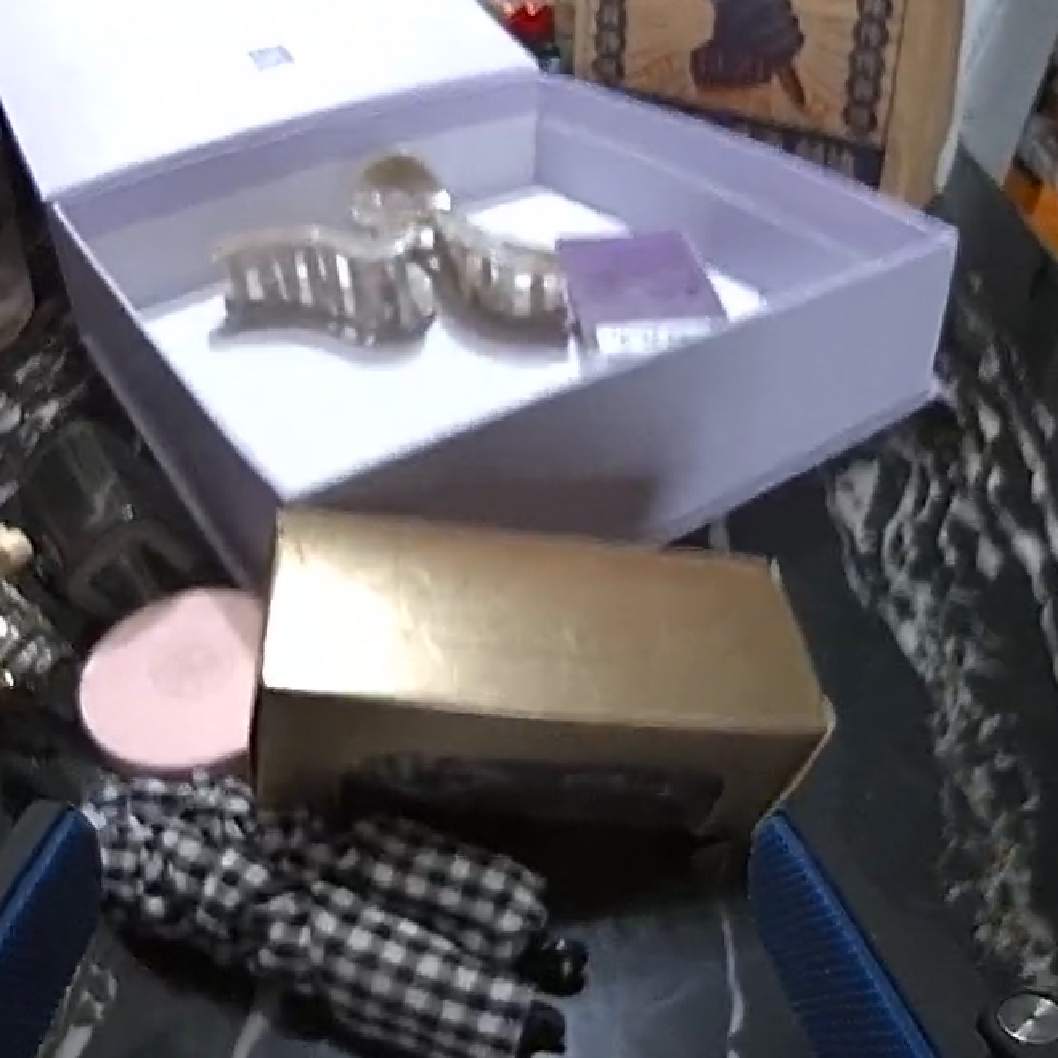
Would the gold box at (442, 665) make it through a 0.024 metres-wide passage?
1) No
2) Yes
1
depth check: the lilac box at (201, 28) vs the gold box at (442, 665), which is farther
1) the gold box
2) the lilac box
2
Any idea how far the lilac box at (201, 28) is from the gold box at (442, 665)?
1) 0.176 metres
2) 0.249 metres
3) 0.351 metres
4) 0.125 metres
3
